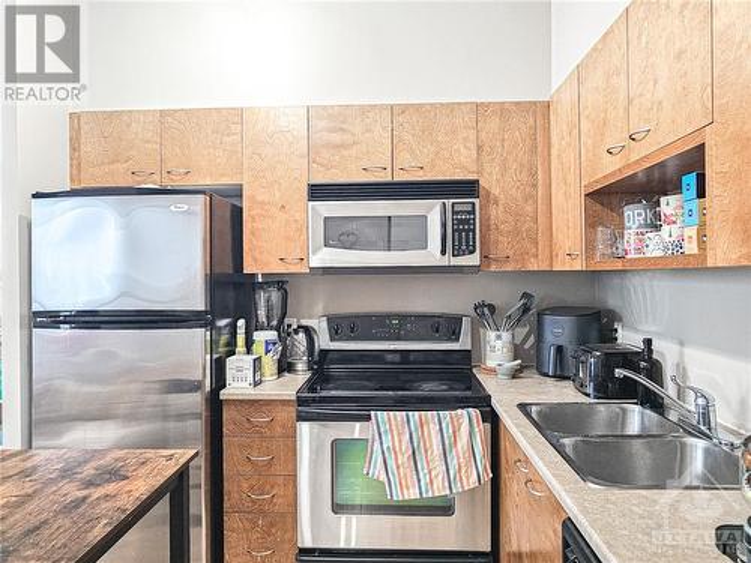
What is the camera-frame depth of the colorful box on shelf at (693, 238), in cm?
120.0
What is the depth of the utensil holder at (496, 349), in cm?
253.6
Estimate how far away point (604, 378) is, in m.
1.92
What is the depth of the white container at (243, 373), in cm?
225.0
